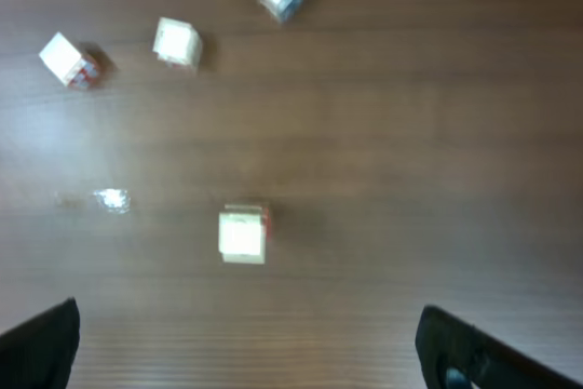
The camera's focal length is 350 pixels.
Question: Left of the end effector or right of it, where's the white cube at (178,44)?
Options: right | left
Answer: left

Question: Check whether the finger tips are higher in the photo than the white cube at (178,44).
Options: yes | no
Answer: no

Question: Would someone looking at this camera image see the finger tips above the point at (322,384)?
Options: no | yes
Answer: yes

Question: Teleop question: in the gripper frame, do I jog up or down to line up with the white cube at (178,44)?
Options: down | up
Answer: up

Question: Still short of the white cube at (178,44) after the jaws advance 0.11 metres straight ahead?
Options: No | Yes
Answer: Yes

